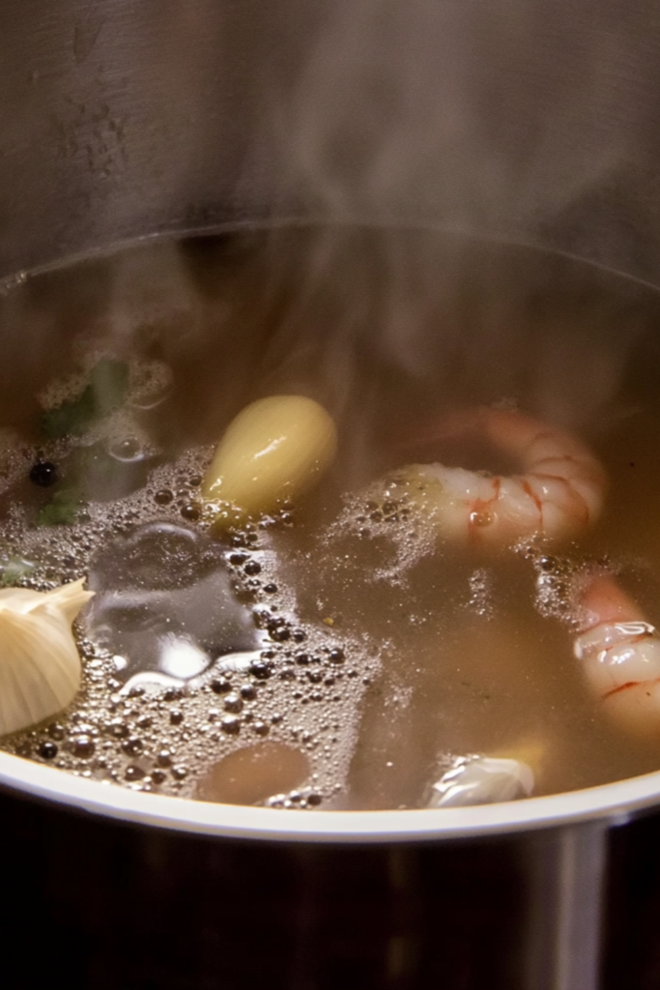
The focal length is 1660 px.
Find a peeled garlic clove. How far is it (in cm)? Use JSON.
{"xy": [272, 453], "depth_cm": 39.5}
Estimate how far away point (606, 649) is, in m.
0.360
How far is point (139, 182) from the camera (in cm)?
48.9
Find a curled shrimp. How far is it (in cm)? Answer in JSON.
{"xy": [513, 497], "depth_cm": 38.7}
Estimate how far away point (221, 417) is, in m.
0.418
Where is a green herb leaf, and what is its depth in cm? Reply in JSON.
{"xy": [89, 401], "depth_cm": 42.2}
